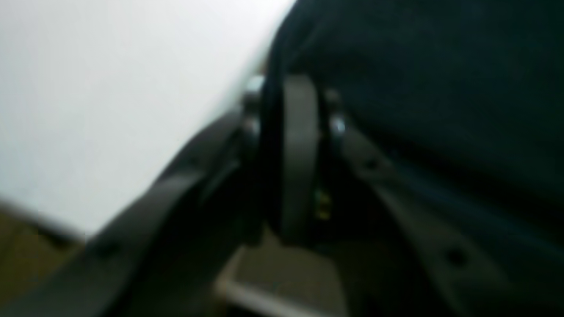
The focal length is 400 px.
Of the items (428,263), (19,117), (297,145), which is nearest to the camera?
(428,263)

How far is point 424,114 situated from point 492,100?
3.3 cm

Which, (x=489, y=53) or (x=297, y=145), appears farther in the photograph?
(x=489, y=53)

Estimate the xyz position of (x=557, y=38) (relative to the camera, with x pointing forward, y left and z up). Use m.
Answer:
(0.173, -0.123, 0.054)

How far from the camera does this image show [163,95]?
156mm

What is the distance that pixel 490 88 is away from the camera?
6.65 inches

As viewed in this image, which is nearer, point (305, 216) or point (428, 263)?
point (428, 263)

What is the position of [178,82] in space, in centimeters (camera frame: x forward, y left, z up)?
(15.7, 4.1, 3.0)

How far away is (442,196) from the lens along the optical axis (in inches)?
6.54

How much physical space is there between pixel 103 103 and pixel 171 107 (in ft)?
0.084

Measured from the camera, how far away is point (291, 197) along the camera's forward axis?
0.101 meters

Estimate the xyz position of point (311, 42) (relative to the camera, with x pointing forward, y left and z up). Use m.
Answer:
(0.153, -0.011, 0.045)

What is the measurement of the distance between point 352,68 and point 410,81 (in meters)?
0.025

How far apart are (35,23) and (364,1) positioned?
0.127m

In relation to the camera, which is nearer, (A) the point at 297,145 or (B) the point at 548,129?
(A) the point at 297,145

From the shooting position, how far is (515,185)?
169 millimetres

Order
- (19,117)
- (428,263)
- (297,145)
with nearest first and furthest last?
(428,263) < (297,145) < (19,117)

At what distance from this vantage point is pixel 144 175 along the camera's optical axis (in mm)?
157

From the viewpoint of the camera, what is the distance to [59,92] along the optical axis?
0.489 feet

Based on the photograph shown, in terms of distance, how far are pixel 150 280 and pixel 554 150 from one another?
0.589ft

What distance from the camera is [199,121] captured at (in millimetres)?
159

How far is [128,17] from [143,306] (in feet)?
0.406

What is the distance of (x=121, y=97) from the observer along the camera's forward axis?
0.153m
